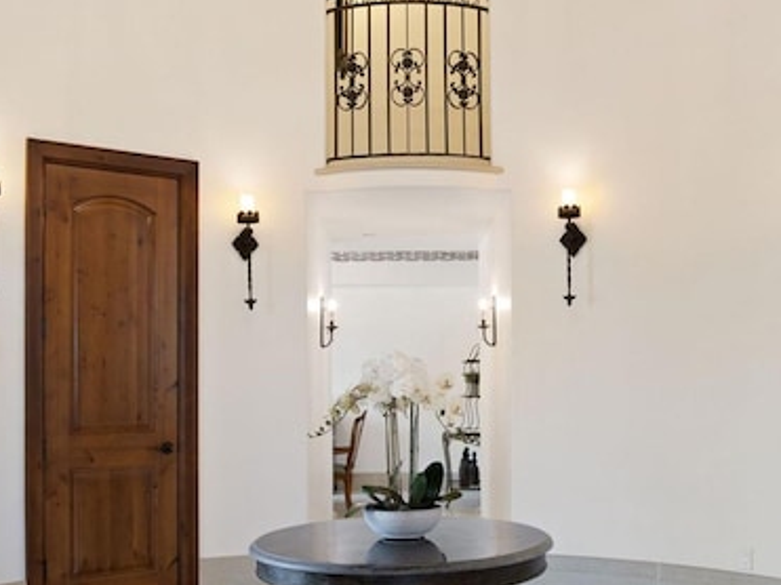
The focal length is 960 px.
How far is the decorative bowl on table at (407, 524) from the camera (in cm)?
327.5
